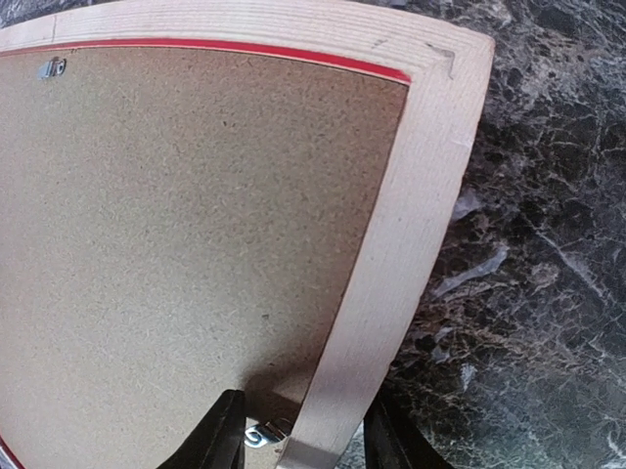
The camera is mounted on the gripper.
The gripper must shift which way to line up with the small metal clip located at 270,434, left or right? left
